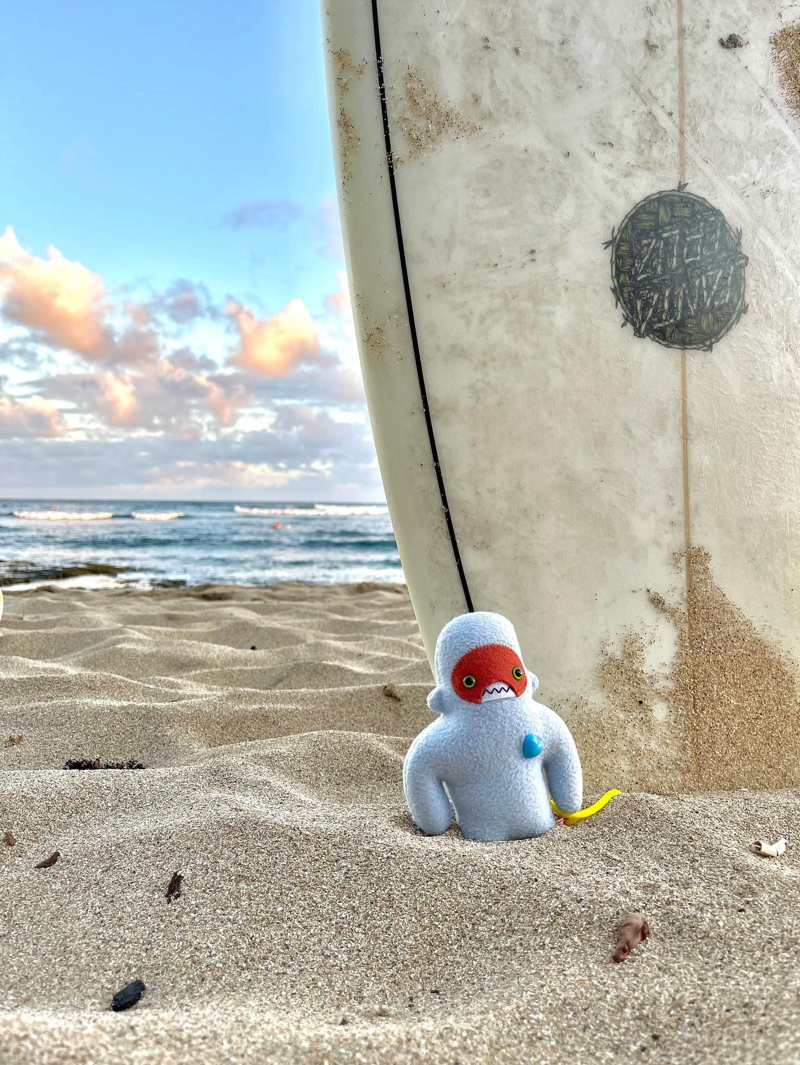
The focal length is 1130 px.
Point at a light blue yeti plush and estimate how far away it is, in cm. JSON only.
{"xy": [488, 741], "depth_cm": 66.9}
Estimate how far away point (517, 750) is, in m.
0.671
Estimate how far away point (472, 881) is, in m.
0.605
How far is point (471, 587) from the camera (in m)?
0.788
